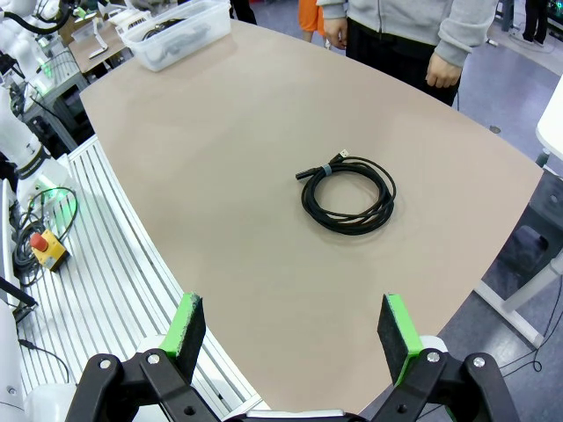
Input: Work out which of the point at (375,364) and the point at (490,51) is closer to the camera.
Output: the point at (375,364)
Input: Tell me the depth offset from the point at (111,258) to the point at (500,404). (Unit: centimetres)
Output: -60.0 cm
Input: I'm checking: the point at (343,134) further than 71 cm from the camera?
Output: no
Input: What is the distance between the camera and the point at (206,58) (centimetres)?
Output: 82.0 cm
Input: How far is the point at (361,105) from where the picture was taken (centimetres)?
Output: 59.3 cm
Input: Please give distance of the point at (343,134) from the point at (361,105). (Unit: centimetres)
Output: 9.6 cm
